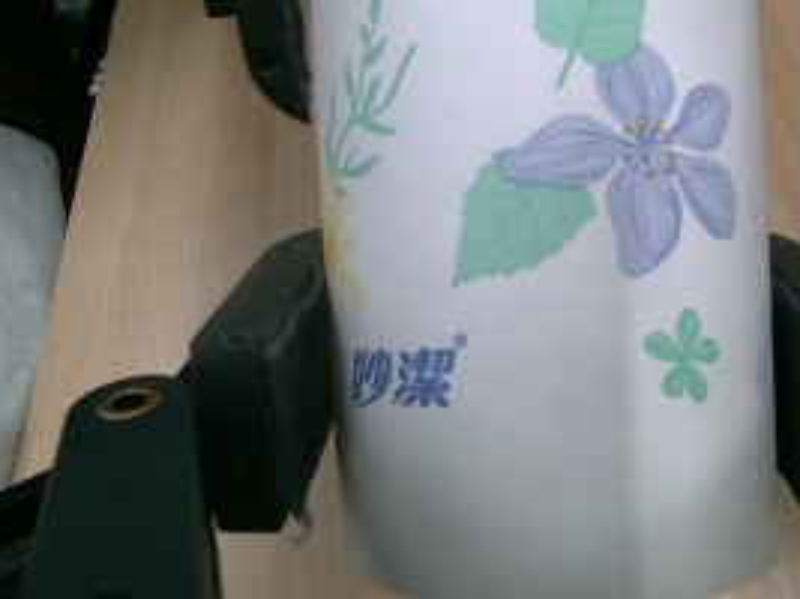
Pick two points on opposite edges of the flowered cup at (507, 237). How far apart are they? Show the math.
Actual size: about 5.2 cm
Edge pixels: (329, 240), (766, 234)
Apparent size = sqrt((766 - 329)^2 + (240 - 234)^2) = 437 px
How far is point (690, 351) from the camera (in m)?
0.069
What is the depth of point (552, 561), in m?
0.066
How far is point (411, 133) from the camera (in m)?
0.070
